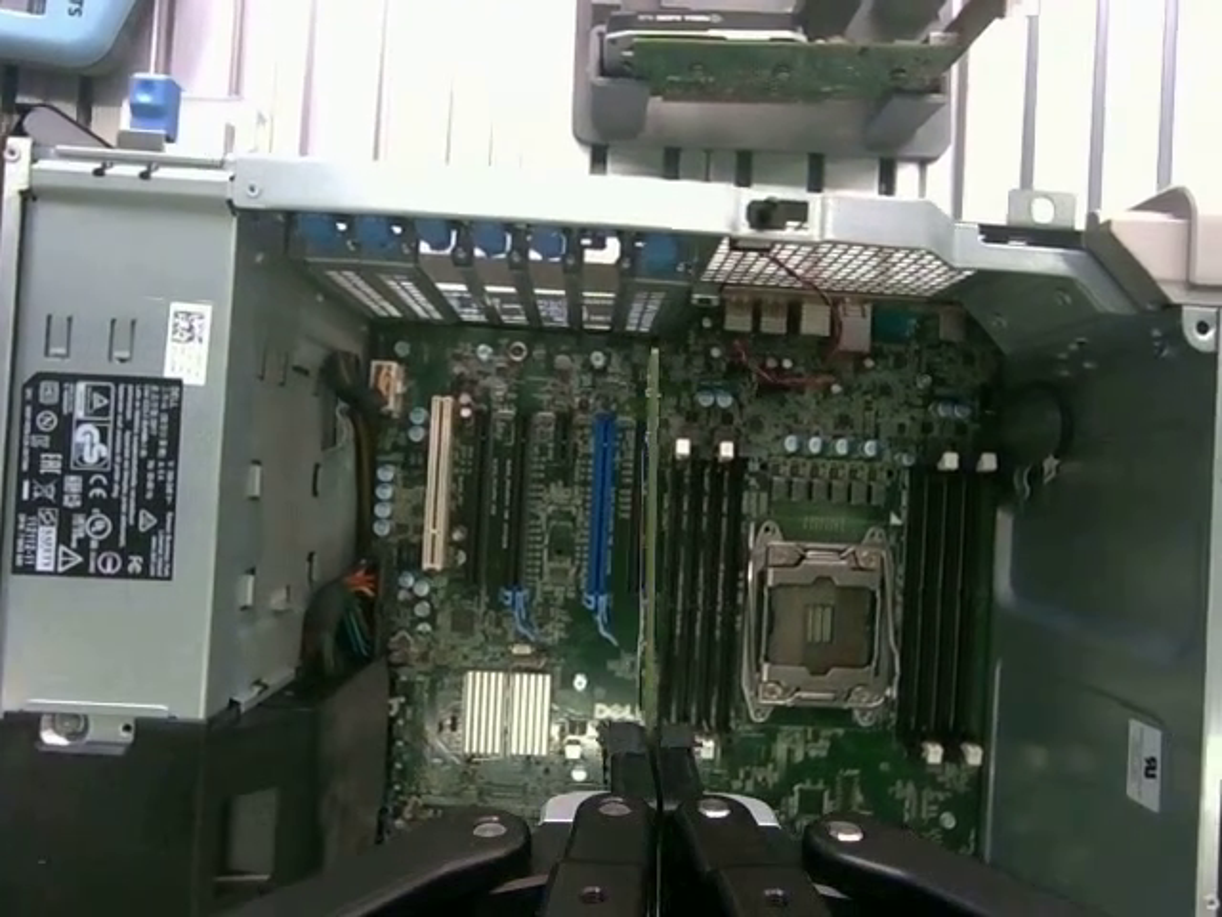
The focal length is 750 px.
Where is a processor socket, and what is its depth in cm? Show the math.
Location: (821, 616)
Edge pixels: (819, 543), (819, 705)
Size in pixels = 705 - 543 = 162 px
Actual size ≈ 8.3 cm
Distance from the camera = focal length × actual size / size in pixels = 750 × 8.3 / 162 = 38.4 cm
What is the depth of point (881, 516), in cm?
39.3
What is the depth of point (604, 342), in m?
0.39
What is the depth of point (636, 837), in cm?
9.1
